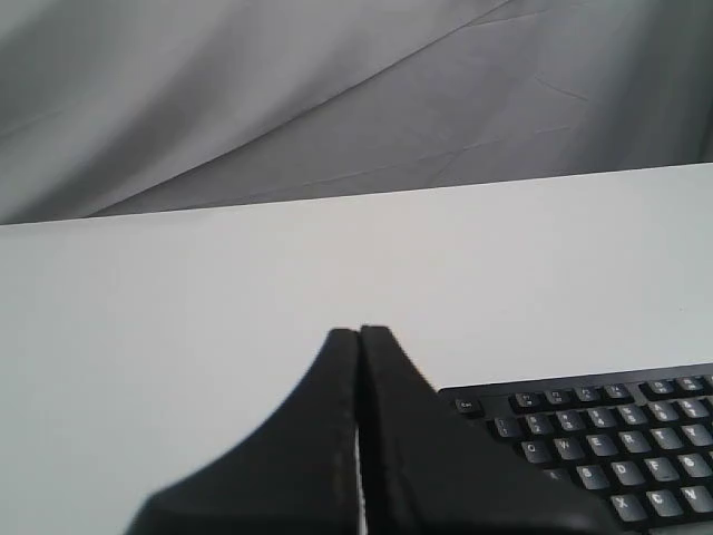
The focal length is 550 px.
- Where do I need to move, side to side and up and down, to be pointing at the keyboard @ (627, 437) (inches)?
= right 6.0, then down 5.6
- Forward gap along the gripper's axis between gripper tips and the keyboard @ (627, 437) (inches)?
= 6.1
